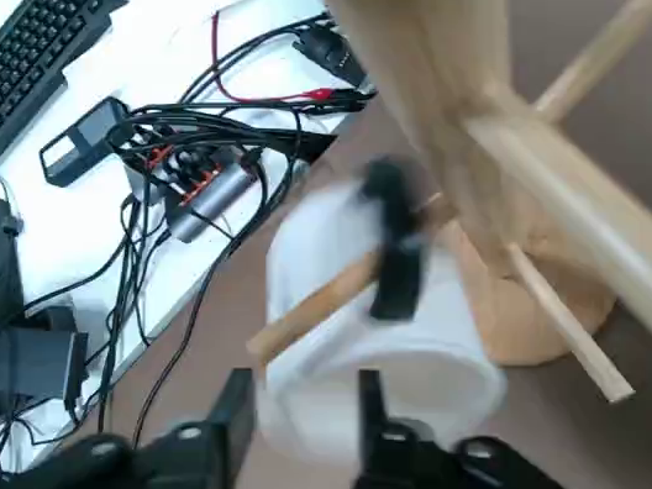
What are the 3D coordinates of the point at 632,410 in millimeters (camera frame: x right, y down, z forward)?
(207, 112, 319)

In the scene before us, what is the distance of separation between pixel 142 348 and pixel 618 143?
0.467 meters

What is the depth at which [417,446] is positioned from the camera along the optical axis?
105 mm

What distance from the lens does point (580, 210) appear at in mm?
70

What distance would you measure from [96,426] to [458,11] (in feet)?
1.729

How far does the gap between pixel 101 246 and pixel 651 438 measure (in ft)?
1.716

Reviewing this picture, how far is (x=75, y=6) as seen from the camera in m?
0.566

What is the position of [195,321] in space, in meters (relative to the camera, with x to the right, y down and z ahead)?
(-0.124, 0.074, 0.460)

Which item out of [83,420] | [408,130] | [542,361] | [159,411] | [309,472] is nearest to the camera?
[408,130]

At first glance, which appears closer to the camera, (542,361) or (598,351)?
(598,351)

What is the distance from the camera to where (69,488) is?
0.303ft

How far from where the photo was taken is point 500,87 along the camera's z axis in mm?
85

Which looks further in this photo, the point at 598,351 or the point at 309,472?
the point at 309,472

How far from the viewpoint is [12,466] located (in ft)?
1.716

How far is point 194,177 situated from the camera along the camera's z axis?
0.454 m

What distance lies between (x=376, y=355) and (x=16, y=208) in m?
0.583

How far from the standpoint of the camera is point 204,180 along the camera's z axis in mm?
455

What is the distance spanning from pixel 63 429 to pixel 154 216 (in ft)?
0.804

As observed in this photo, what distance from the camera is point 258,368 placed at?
429 mm

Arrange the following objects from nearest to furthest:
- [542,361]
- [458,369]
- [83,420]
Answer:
[458,369] < [542,361] < [83,420]

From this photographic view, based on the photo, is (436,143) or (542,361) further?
(542,361)

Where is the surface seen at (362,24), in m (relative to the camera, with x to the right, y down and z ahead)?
(0.005, -0.033, 0.070)

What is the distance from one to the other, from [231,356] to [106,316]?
0.163 meters
